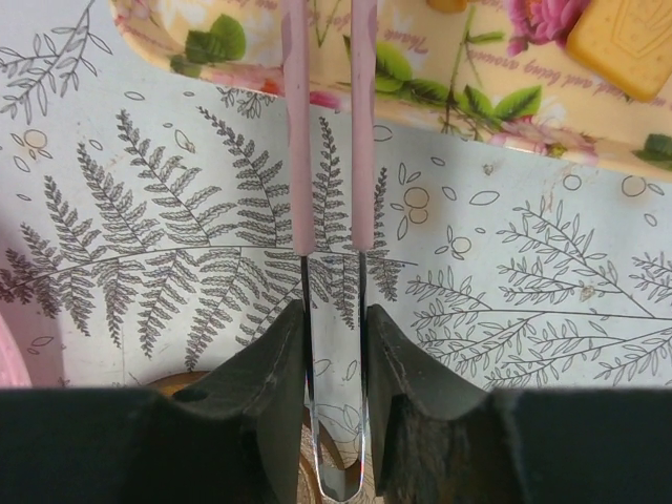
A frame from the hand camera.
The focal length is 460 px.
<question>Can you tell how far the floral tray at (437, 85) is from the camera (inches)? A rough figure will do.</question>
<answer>6</answer>
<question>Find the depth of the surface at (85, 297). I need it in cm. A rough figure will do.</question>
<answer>17</answer>
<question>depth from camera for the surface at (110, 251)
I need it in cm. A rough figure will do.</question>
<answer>17</answer>
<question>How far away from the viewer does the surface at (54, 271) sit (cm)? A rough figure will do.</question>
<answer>17</answer>
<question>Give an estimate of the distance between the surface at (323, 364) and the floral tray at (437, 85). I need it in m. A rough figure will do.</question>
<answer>0.11</answer>
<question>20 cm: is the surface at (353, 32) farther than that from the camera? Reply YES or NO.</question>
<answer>NO.</answer>
